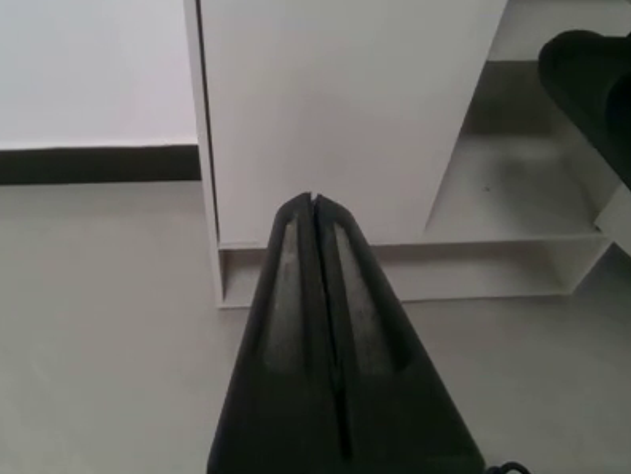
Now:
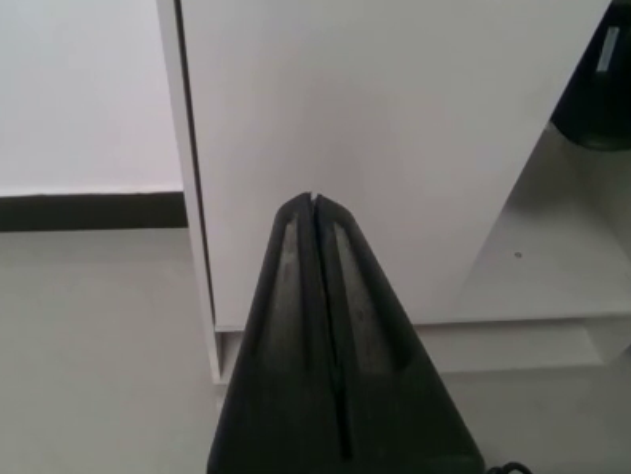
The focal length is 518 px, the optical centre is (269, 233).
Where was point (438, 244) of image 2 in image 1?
[411, 160]
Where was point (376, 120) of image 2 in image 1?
[353, 40]
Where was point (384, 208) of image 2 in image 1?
[363, 123]
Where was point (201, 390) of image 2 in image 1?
[205, 316]
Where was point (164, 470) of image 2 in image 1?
[178, 378]
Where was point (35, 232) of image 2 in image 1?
[55, 185]
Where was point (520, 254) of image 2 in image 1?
[487, 187]
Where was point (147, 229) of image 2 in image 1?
[156, 181]
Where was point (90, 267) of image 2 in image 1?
[106, 214]
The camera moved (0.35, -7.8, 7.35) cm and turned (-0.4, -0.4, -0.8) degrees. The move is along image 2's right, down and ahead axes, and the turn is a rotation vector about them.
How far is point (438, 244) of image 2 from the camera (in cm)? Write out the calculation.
Same point in image 1: (411, 160)
Lens distortion: small
With the camera's turn undone = (411, 160) rotated by (0.4, 0.4, 0.8) degrees = (416, 158)
Shift in y = 158 - 244 = -86 px
Pixels from centre = 158 - 233 = -75 px
Depth = (focal length · move down - pixels from centre · move ahead) / shift = (518 · (-7.8) - (-75) · 7.35) / (-86) = (-4040.4 - (-551.25)) / (-86) = -3489.15 / (-86) = 40.6 cm
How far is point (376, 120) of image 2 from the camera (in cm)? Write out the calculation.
Same point in image 1: (353, 40)
Lens distortion: small
With the camera's turn undone = (353, 40) rotated by (0.4, 0.4, 0.8) degrees = (360, 37)
Shift in y = 37 - 120 = -83 px
Pixels from centre = 37 - 233 = -196 px
Depth = (focal length · move down - pixels from centre · move ahead) / shift = (518 · (-7.8) - (-196) · 7.35) / (-83) = (-4040.4 - (-1440.6)) / (-83) = -2599.8 / (-83) = 31.3 cm
